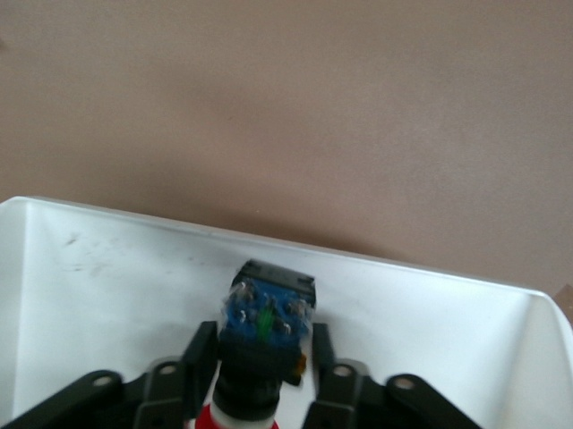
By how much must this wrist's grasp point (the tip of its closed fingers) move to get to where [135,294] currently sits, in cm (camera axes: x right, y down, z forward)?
(-6.5, -2.1, 0.6)

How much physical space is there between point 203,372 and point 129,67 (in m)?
0.274

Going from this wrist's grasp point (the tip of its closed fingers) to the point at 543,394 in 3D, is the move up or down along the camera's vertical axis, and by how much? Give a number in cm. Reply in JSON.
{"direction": "down", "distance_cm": 1.9}

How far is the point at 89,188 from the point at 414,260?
11.77 inches

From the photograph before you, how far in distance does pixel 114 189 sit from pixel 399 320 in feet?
0.894

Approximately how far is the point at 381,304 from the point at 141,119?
0.850 feet

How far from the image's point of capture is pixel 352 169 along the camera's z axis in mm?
293

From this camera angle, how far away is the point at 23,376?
0.603 feet

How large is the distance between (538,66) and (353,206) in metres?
0.179

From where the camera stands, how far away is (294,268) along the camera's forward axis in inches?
6.44

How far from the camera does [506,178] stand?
0.281 m

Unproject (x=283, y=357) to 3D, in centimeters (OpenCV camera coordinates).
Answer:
(-0.2, 5.4, 13.1)

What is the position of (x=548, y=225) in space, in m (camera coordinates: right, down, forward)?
(0.214, 0.008, 0.282)

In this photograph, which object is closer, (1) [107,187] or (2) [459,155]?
(2) [459,155]

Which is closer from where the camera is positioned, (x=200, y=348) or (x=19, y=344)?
(x=200, y=348)

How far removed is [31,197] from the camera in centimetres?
16.9

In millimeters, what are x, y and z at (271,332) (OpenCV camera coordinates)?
(-7, 45, 133)

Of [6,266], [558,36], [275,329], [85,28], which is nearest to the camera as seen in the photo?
[275,329]

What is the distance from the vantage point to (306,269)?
0.162 metres

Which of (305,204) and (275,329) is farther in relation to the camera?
(305,204)

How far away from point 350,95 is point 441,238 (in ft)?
0.468

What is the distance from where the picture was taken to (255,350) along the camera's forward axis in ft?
0.432

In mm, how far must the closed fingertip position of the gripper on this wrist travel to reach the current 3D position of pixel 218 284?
36

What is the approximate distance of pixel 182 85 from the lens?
0.975 ft

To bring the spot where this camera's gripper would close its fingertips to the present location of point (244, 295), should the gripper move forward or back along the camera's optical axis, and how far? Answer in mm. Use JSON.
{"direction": "back", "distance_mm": 26}

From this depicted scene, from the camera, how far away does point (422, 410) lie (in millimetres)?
95

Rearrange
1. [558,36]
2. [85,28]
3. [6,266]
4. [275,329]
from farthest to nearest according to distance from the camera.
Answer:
[85,28]
[558,36]
[6,266]
[275,329]
